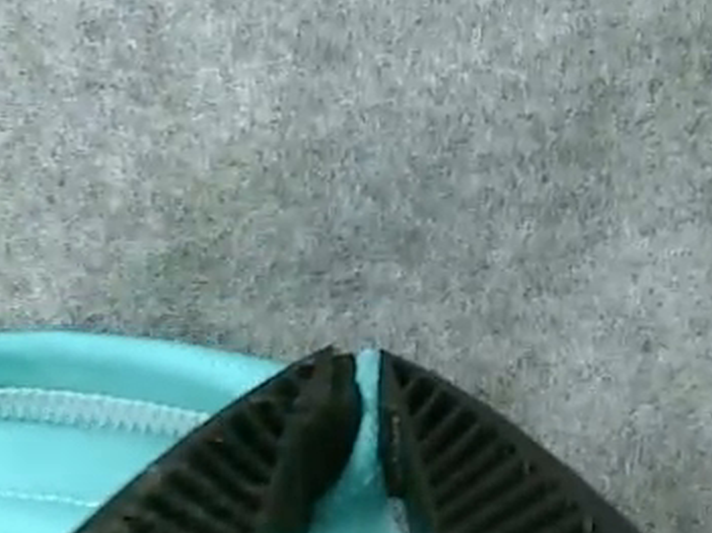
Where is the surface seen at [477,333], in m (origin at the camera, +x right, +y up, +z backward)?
(0.028, -0.015, -0.211)

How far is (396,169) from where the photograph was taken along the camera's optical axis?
20.5 centimetres

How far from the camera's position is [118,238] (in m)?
0.210

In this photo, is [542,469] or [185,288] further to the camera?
[185,288]

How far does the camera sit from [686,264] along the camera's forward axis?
0.678 ft

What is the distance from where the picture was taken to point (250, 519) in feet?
0.329

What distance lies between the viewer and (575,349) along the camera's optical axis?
0.691 feet

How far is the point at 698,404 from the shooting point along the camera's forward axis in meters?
0.212

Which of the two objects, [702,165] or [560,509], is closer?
[560,509]

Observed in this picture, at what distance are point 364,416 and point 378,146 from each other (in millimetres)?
83

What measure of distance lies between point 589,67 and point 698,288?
0.056 metres

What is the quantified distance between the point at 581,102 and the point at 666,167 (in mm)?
24

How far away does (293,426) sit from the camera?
0.385ft

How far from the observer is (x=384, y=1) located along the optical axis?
7.82 inches

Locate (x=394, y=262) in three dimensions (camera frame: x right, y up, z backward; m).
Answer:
(0.009, 0.001, -0.208)

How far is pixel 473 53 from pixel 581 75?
24 millimetres

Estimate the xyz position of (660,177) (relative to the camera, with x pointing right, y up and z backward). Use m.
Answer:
(0.068, 0.020, -0.203)

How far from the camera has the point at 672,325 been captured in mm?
209

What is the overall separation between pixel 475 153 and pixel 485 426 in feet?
0.327
